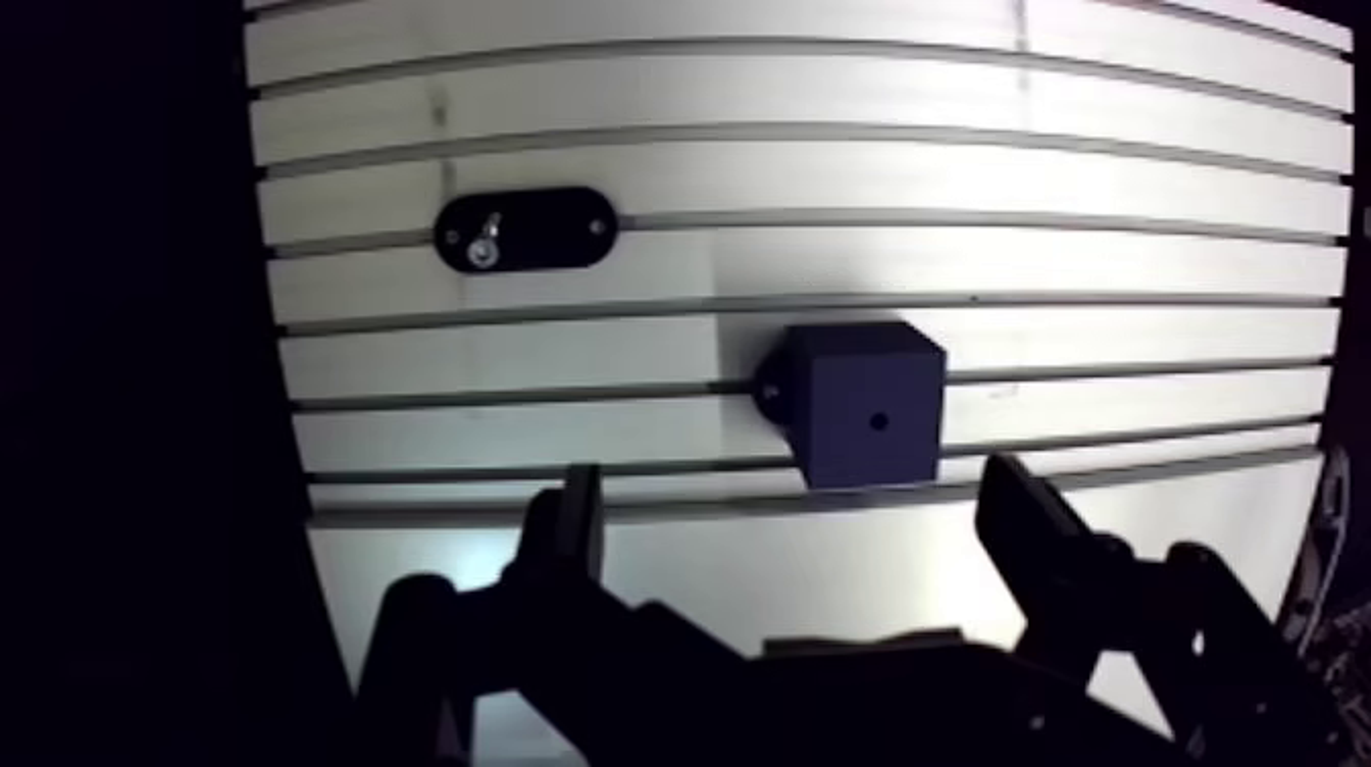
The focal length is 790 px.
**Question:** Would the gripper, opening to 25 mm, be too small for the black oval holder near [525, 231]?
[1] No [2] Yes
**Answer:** [2] Yes

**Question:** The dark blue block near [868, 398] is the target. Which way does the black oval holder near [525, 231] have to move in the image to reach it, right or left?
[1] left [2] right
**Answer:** [2] right

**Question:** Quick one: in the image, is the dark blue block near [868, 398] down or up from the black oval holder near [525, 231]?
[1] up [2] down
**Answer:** [2] down

